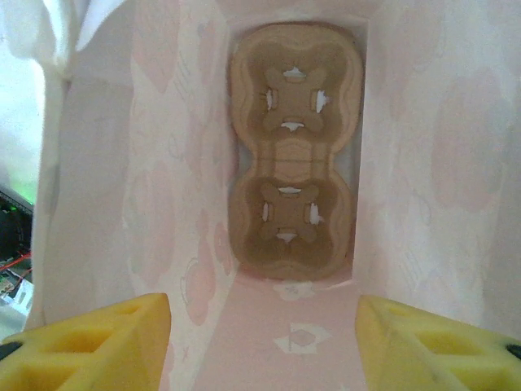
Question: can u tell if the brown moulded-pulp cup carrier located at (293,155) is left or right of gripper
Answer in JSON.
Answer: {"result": "right"}

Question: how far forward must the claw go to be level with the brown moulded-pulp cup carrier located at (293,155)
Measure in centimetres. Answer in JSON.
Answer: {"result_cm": 18.8}

